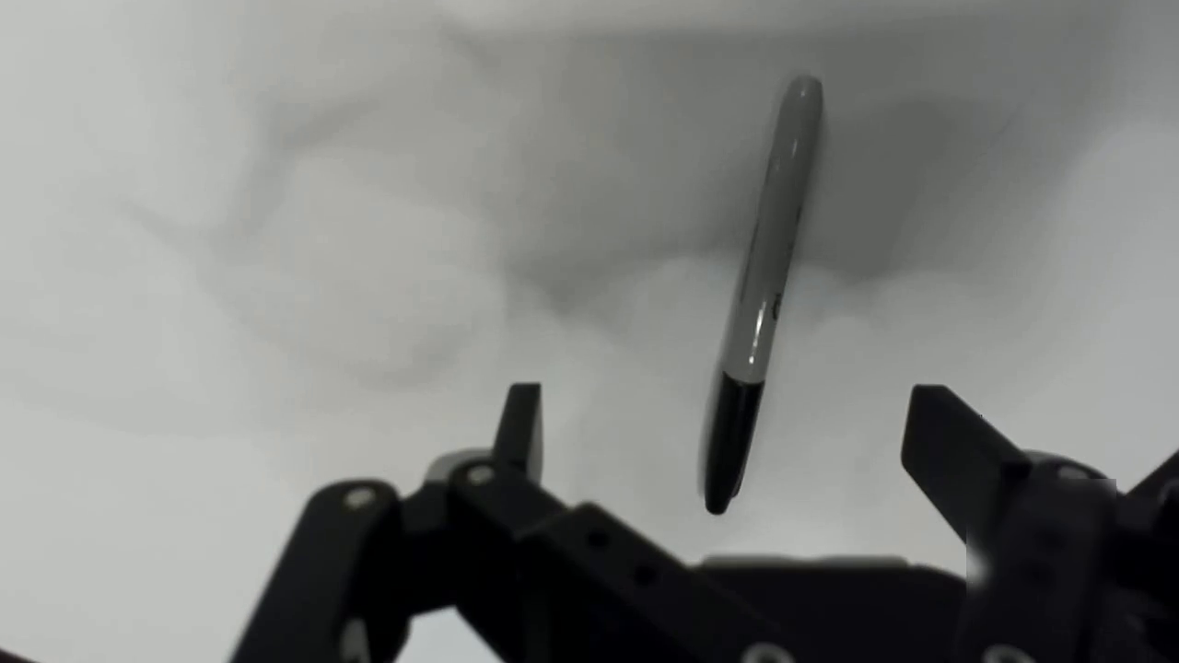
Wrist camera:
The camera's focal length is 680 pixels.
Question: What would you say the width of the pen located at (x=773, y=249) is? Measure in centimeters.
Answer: 1.4 cm

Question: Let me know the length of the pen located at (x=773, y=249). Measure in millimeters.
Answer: 142 mm

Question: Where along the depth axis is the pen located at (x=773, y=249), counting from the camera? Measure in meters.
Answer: 0.200 m

